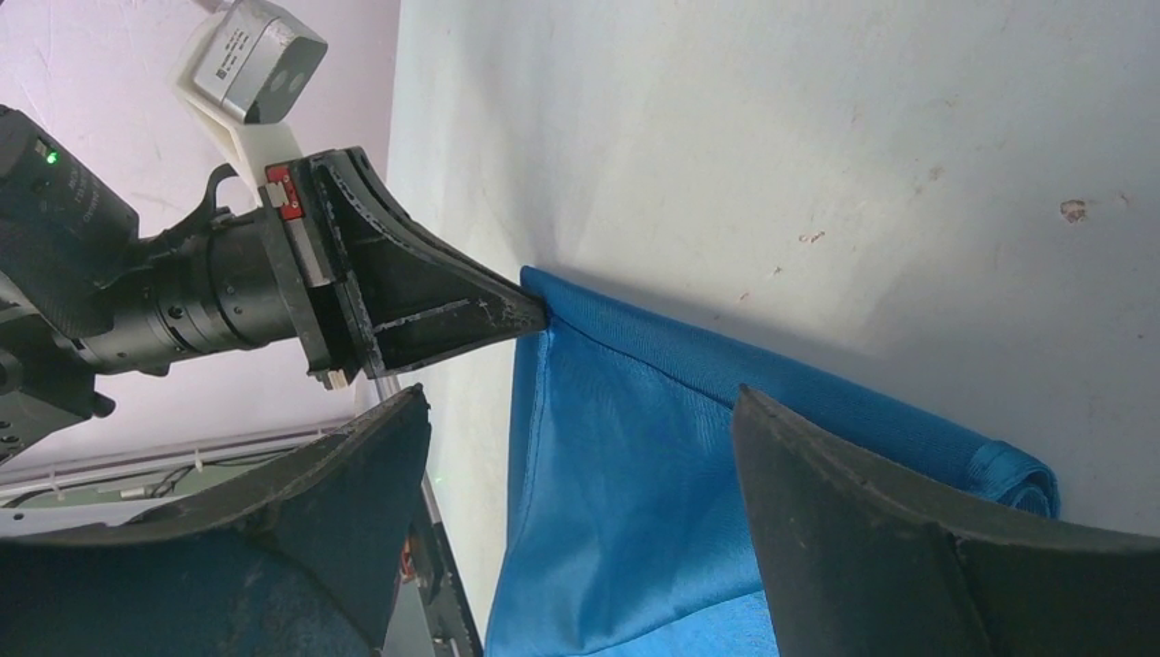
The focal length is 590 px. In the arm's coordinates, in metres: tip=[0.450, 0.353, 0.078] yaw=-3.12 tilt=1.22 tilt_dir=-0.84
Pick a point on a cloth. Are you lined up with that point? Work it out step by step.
Cloth: at (629, 581)
Where the gripper would land, going straight down: (735, 377)
Gap right in the image ≈ -0.050 m
Gap up in the image ≈ -0.086 m
Image right, in the arm's axes = (cos(yaw), sin(yaw)) = (cos(-3.12), sin(-3.12)) = (-1.000, -0.022)
Image up, in the arm's axes = (-sin(yaw), cos(yaw)) = (0.022, -1.000)
Move = gap right * image right + gap up * image up = -0.050 * (-1.000, -0.022) + (-0.086) * (0.022, -1.000) = (0.048, 0.087) m
Target = tip + move = (0.450, 0.353) + (0.048, 0.087) = (0.498, 0.440) m
Length of the move = sqrt(0.048^2 + 0.087^2) = 0.099 m
Lined up (within 0.02 m)? 0.099 >= 0.02, so no
